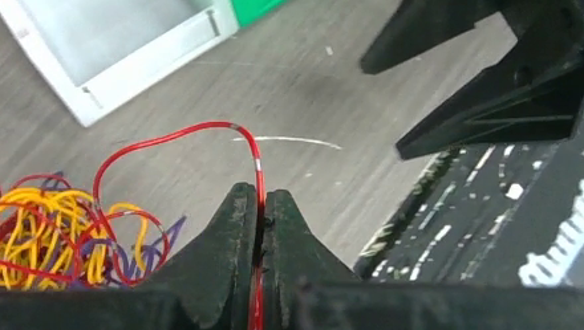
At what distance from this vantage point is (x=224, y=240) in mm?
102

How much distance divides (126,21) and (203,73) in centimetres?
6.4

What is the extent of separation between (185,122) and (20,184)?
117mm

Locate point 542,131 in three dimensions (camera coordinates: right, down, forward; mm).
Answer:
(119, -16, 277)

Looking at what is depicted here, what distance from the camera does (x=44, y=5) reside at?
377 millimetres

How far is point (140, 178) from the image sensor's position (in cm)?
39.3

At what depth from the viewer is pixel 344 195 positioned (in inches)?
16.83

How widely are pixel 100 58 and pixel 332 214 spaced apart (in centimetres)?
19.8

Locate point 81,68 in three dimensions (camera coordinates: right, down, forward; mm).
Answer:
(-144, -66, 382)

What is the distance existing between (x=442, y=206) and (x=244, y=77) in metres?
0.179

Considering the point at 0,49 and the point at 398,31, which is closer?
the point at 398,31

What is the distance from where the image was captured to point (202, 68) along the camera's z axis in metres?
0.404

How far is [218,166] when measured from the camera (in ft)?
1.331

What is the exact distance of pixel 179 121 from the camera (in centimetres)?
40.0

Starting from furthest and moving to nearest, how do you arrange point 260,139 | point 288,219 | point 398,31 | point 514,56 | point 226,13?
point 260,139
point 226,13
point 398,31
point 514,56
point 288,219

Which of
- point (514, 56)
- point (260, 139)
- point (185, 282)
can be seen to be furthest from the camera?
point (260, 139)

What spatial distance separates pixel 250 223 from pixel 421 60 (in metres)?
0.361

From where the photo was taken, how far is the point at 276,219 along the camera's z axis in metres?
0.114

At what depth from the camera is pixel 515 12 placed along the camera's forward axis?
0.281 m

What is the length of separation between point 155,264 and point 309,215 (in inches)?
4.48

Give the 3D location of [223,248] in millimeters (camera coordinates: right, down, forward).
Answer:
(-12, 14, 98)

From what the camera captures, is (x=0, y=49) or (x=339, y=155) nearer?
(x=0, y=49)

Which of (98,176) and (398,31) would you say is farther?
(98,176)
